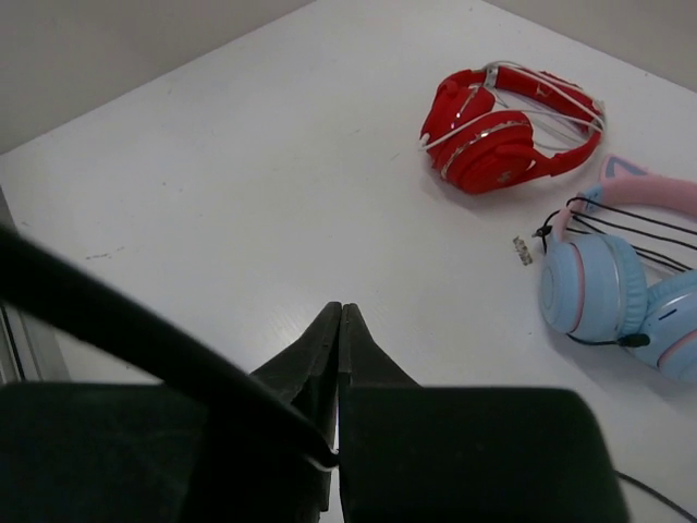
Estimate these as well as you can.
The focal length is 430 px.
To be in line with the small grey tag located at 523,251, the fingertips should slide 155 millimetres to the right.
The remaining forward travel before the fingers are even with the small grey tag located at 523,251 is 176 millimetres.
